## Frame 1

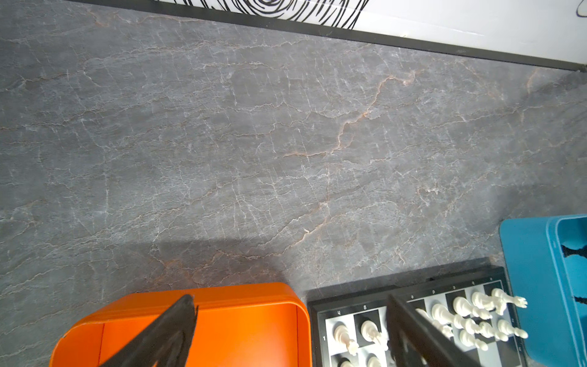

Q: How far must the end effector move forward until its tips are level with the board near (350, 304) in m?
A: 0.086m
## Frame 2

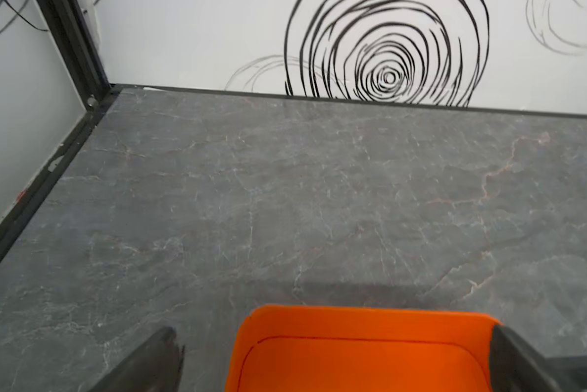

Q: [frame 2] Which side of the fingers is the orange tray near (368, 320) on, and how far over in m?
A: 0.024m right
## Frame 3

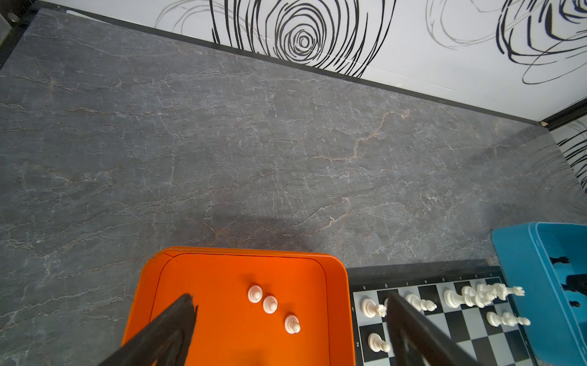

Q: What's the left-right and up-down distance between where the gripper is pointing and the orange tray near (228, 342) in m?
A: 0.061m left and 0.133m down
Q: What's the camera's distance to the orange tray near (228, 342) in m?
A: 0.203m
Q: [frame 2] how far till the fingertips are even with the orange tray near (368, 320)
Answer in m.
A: 0.097m
